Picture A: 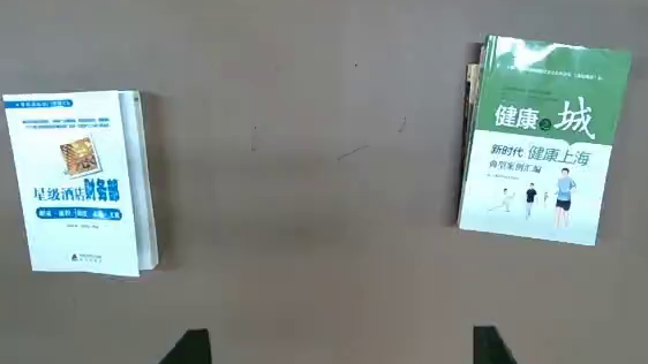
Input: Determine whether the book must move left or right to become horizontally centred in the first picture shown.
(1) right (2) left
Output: 1
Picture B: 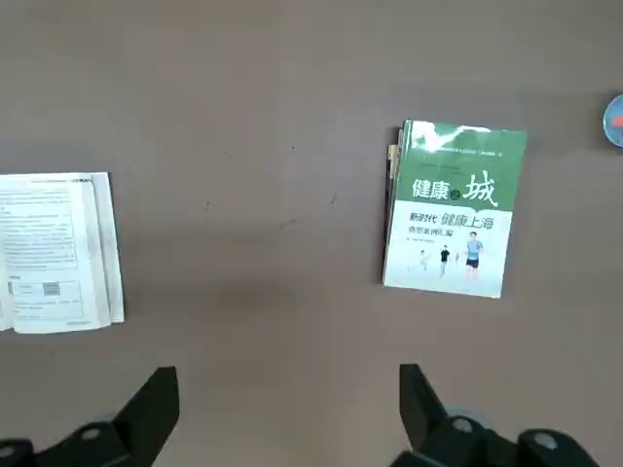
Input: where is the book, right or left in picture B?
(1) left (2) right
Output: 2
